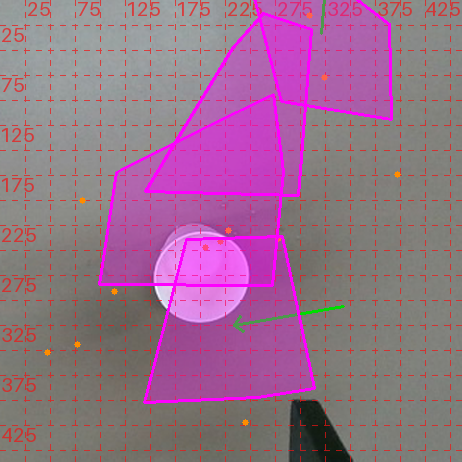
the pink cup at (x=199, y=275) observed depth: 52.3 cm
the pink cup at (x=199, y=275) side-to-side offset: 4.2 cm right
